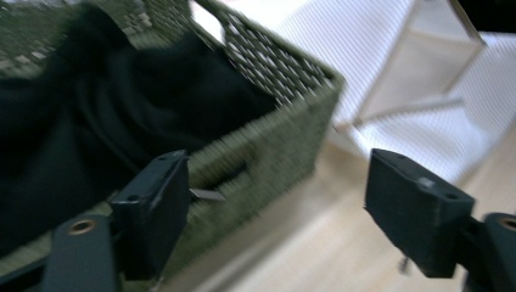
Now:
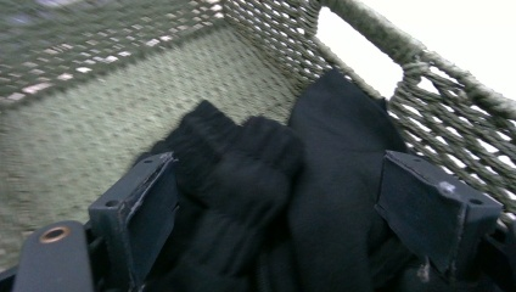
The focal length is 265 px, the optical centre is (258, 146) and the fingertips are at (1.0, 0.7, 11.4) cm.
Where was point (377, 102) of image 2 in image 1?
[221, 49]
